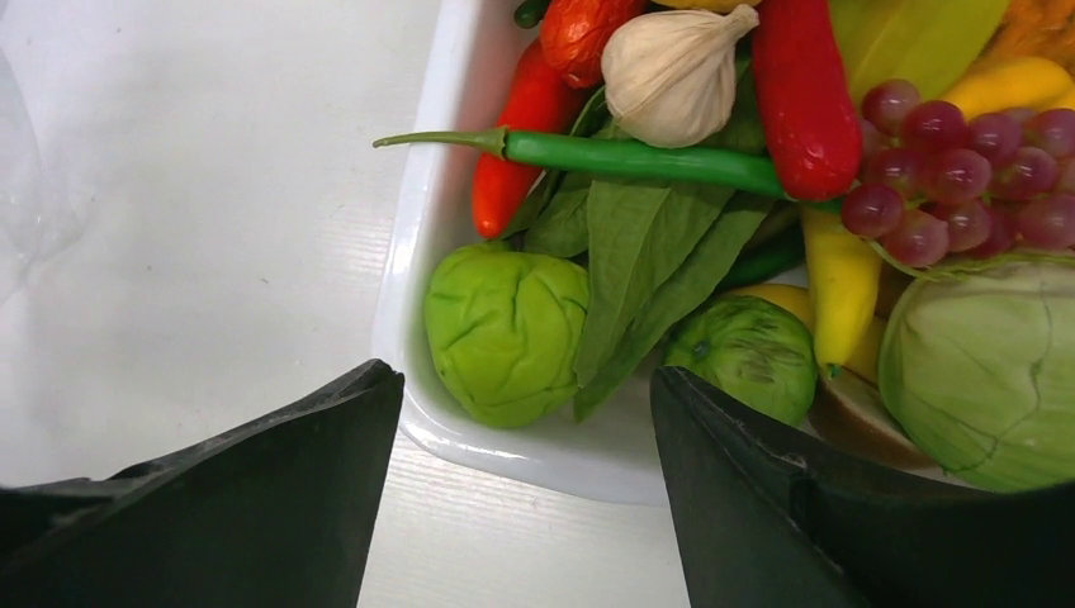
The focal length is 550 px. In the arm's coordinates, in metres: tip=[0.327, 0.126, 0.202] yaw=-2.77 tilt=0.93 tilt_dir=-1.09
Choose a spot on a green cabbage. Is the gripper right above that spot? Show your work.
Green cabbage: pixel (505, 297)
Where the gripper would land: (540, 360)
Error right in the picture ~ -0.012 m
Error up in the picture ~ 0.021 m
Picture right, in the arm's axes = (cos(yaw), sin(yaw)) = (cos(-2.77), sin(-2.77)) = (-0.932, -0.363)
Picture up, in the arm's axes = (-sin(yaw), cos(yaw)) = (0.363, -0.932)
Move = error right * picture right + error up * picture up = -0.012 * (-0.932, -0.363) + 0.021 * (0.363, -0.932) = (0.019, -0.015) m
Target = tip + move = (0.327, 0.126) + (0.019, -0.015) = (0.346, 0.111) m
Distance to move = sqrt(0.019**2 + (-0.015)**2) = 0.024 m
Lined up (within 0.02 m)? 0.024 >= 0.02, so no
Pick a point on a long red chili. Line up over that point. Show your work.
Long red chili: pixel (800, 81)
Where the gripper would land: (540, 360)
Error right in the picture ~ 0.088 m
Error up in the picture ~ 0.097 m
Picture right, in the arm's axes = (cos(yaw), sin(yaw)) = (cos(-2.77), sin(-2.77)) = (-0.932, -0.363)
Picture up, in the arm's axes = (-sin(yaw), cos(yaw)) = (0.363, -0.932)
Move = error right * picture right + error up * picture up = 0.088 * (-0.932, -0.363) + 0.097 * (0.363, -0.932) = (-0.047, -0.122) m
Target = tip + move = (0.327, 0.126) + (-0.047, -0.122) = (0.280, 0.004) m
Distance to move = sqrt((-0.047)**2 + (-0.122)**2) = 0.131 m
Lined up before the move (within 0.02 m)? 0.131 >= 0.02, so no
